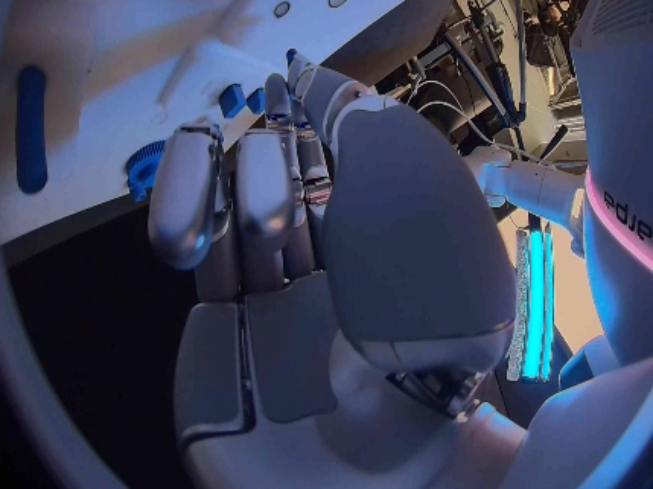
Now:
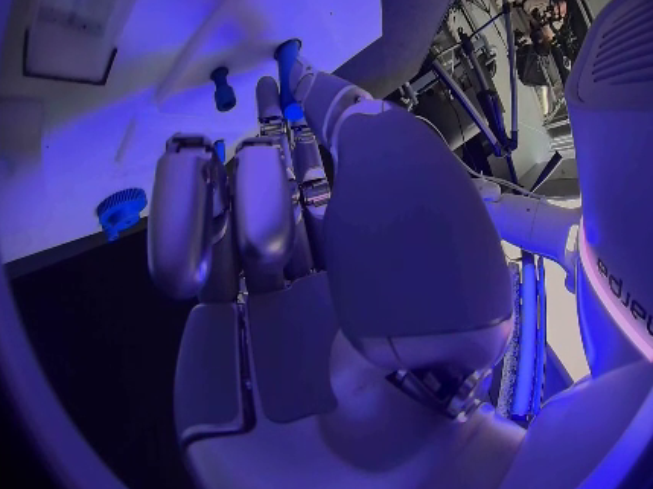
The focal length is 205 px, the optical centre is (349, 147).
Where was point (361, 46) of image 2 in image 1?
[391, 6]
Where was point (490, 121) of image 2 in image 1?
[500, 93]
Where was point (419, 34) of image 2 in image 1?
[438, 1]
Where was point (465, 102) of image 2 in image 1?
[475, 74]
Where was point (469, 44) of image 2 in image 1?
[479, 17]
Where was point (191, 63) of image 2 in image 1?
out of view
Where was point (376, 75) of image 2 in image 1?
[393, 43]
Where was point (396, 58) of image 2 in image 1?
[415, 24]
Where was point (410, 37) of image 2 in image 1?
[430, 3]
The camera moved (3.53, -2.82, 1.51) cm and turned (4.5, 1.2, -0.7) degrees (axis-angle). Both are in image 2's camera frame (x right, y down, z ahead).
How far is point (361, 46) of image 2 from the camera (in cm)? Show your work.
In image 1: (391, 6)
Lens distortion: too large to triangulate
Depth ≈ 22.5 cm
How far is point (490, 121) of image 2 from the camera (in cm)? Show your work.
In image 1: (500, 93)
Lens distortion: too large to triangulate
Depth ≈ 60.3 cm
